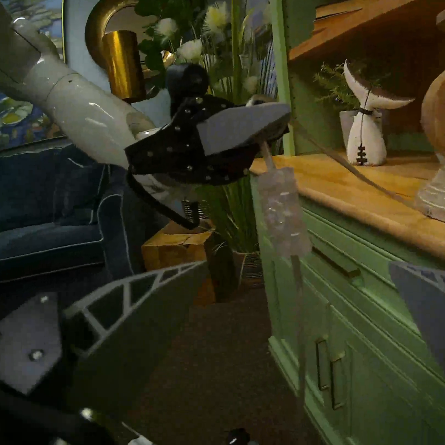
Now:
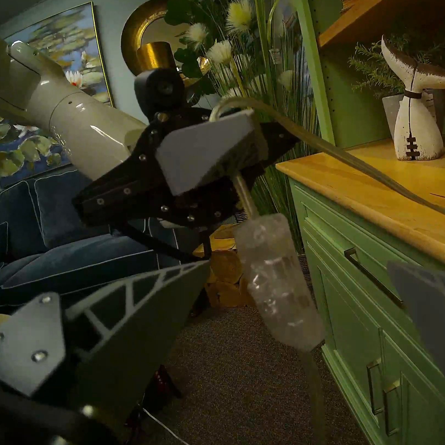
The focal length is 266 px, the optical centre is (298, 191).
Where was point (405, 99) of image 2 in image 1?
[359, 114]
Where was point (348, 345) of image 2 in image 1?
[297, 330]
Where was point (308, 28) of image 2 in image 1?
[280, 41]
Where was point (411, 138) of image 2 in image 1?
[361, 147]
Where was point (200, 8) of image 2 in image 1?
[172, 3]
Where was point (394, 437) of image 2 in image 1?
[339, 412]
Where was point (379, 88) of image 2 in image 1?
[337, 103]
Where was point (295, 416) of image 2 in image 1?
[243, 404]
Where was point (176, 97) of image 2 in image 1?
[202, 87]
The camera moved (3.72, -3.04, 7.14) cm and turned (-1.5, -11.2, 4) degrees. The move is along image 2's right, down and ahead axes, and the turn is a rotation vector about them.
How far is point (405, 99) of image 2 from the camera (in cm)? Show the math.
In image 1: (359, 114)
Lens distortion: small
Corrected for the turn = (359, 114) rotated by (1.5, 11.2, -4) degrees = (411, 95)
Shift in x = 411 - 405 = 6 px, too small to triangulate
Depth ≈ 47.4 cm
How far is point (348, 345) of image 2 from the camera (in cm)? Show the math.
In image 1: (297, 330)
Lens distortion: too large to triangulate
Depth ≈ 66.0 cm
